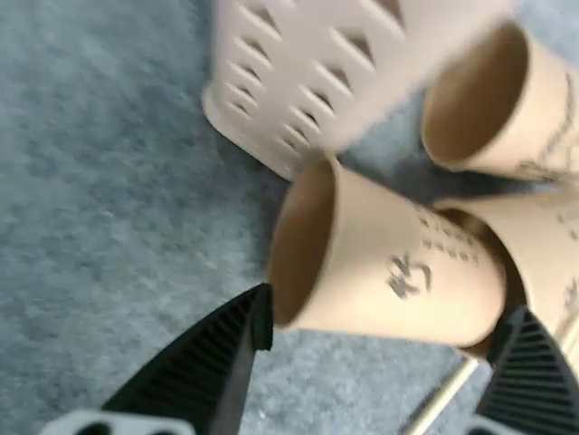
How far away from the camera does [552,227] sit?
0.567 feet

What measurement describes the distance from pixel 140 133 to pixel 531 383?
17.4 centimetres

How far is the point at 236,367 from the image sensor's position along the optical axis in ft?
0.31

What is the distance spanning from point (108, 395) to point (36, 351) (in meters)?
0.03

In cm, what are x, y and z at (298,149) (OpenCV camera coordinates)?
(-0.1, -2.9, 17.7)

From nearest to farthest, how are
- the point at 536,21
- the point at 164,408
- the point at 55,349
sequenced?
the point at 164,408
the point at 55,349
the point at 536,21

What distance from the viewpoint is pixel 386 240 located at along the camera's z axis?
143 millimetres

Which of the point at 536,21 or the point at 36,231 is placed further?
the point at 536,21

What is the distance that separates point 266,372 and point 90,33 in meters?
0.17

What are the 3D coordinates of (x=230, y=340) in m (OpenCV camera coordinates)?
(-0.017, 0.030, 0.100)

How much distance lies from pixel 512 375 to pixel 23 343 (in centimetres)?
17.6

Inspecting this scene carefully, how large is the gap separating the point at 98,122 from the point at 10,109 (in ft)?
0.12

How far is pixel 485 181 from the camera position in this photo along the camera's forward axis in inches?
9.31

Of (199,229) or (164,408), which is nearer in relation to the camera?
(164,408)

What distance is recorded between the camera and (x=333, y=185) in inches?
7.08

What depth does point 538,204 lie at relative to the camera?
184 millimetres

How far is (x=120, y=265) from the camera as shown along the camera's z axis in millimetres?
178

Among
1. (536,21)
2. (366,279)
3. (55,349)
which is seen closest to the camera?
(366,279)

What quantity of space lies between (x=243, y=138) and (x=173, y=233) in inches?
2.19

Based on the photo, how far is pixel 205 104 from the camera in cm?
19.4

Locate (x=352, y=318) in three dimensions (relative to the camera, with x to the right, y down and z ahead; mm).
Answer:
(19, 36, 147)

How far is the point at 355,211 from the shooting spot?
13.9 cm

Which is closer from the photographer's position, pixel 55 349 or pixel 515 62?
pixel 55 349
